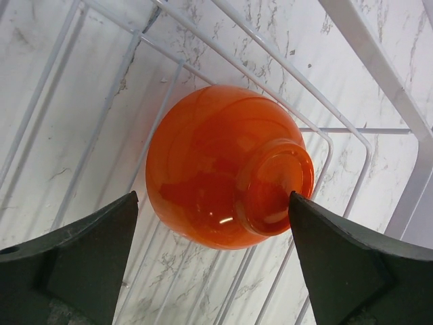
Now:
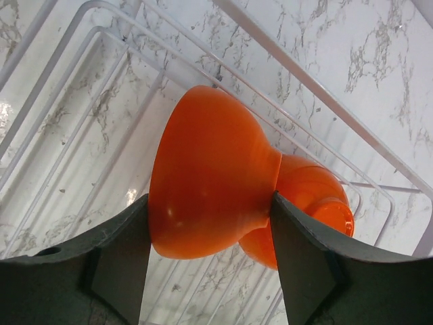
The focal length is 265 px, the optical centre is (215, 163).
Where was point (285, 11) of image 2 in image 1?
out of view
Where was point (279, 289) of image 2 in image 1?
[247, 265]
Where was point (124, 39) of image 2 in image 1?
out of view
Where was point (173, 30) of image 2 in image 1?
out of view
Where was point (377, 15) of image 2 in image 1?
out of view
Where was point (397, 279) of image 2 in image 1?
on the gripper
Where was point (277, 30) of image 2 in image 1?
out of view
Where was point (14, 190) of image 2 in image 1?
out of view
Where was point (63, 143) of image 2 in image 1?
out of view
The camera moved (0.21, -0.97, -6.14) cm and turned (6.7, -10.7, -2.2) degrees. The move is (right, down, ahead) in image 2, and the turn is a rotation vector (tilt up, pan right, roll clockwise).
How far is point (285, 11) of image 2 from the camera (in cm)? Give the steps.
Same point in image 1: out of view, so can't triangulate
Estimated depth: about 25.0 cm
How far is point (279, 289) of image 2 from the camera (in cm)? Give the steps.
Same point in image 1: (247, 265)
Lens distortion: small
With the camera's turn undone = (247, 265) rotated by (-6.7, 10.7, 2.2) degrees = (297, 310)
Parallax in y = 310 - 289 = 21 px
Pixels from centre = 310 - 163 = 147 px
Depth = (focal length * move down - pixels from centre * move ahead) / parallax = (265 * (-0.97) - 147 * (-6.14)) / 21 = (-257.05 - (-902.58)) / 21 = 645.53 / 21 = 30.7 cm
